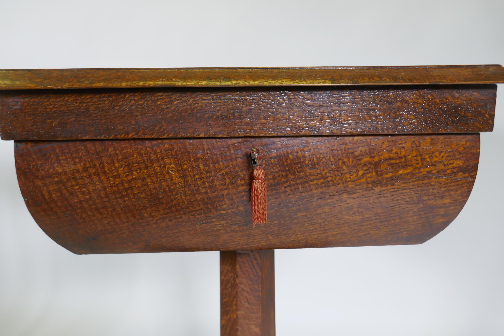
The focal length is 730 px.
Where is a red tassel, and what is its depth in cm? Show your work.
Location: (258, 197)
Endpoints: (254, 226), (258, 166)
Size in the image = √((258 - 254)² + (226 - 166)²) = 60 px
Real size ≈ 5.8 cm
Depth = focal length × real size / size in the image = 730 × 5.8 / 60 = 70.6 cm
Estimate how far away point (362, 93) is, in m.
0.70
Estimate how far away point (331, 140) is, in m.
0.71
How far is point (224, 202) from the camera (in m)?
0.72
